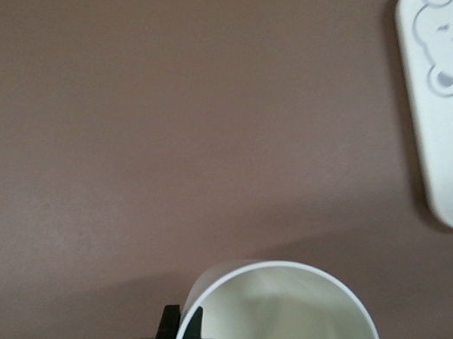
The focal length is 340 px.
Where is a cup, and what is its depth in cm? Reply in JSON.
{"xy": [288, 310], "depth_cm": 18.8}
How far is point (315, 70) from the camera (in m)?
0.292
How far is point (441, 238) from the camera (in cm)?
28.9
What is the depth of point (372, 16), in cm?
29.4
